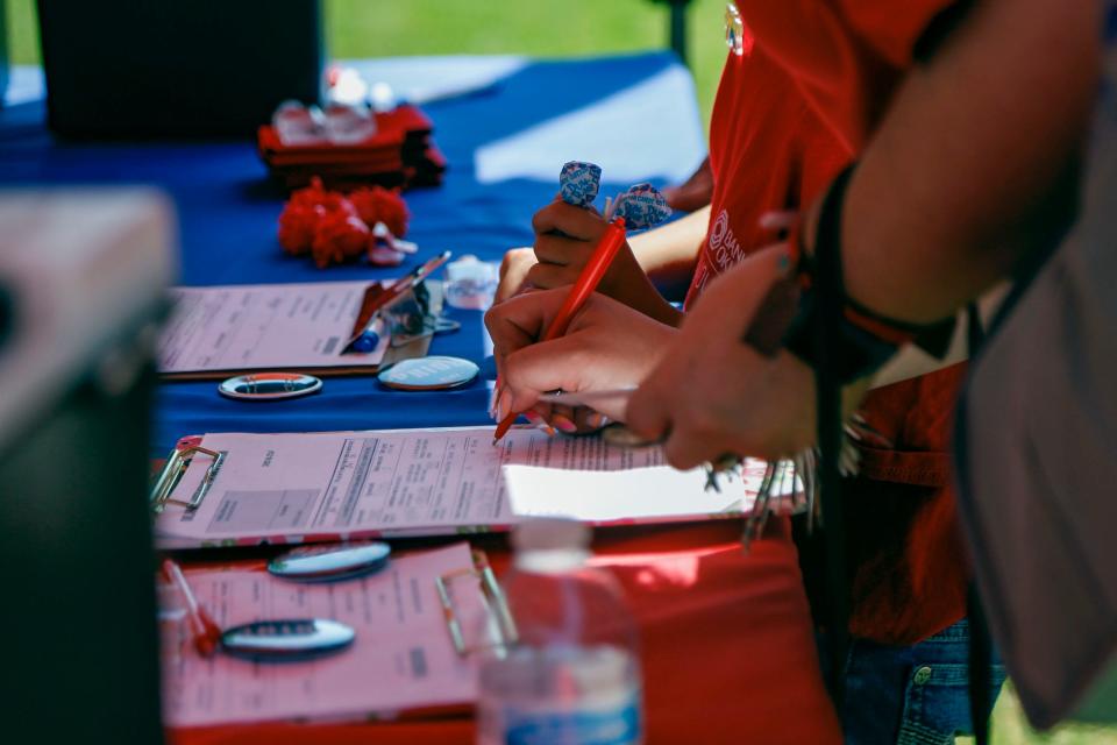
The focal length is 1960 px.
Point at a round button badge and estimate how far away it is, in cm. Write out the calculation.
Pixel: (269, 385)
Edge pixels: (218, 388), (321, 383)
Span in pixels = √((321 - 218)² + (388 - 383)²) = 103 px
Real span ≈ 5.7 cm
Distance from the camera = focal length × real span / span in pixels = 1960 × 5.7 / 103 = 108.5 cm
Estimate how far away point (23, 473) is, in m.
0.643
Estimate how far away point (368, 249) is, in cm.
135.0
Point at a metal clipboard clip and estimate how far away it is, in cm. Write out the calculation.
Pixel: (491, 611)
Edge pixels: (463, 569), (498, 653)
Span in pixels = √((498 - 463)² + (653 - 569)²) = 91 px
Real span ≈ 3.8 cm
Distance from the camera = focal length × real span / span in pixels = 1960 × 3.8 / 91 = 81.8 cm
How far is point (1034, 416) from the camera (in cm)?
69.3
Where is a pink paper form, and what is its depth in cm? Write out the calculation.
Pixel: (342, 679)
Edge pixels: (163, 674), (475, 618)
Span in pixels = √((475 - 163)² + (674 - 618)²) = 317 px
Real span ≈ 12.8 cm
Distance from the camera = focal length × real span / span in pixels = 1960 × 12.8 / 317 = 79.1 cm
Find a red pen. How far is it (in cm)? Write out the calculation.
Pixel: (578, 295)
Edge pixels: (492, 441), (623, 218)
Span in pixels = √((623 - 492)² + (441 - 218)²) = 259 px
Real span ≈ 13.0 cm
Distance from the camera = focal length × real span / span in pixels = 1960 × 13.0 / 259 = 98.4 cm
